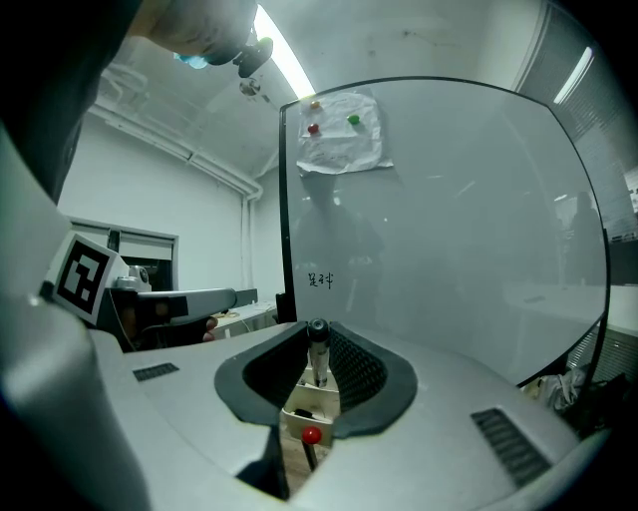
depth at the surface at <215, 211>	2.18 m
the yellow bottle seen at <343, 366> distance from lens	not in this picture
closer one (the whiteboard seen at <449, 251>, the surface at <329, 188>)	the whiteboard seen at <449, 251>
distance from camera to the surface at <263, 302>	2.50 m
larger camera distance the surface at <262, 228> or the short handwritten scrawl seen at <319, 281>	the surface at <262, 228>
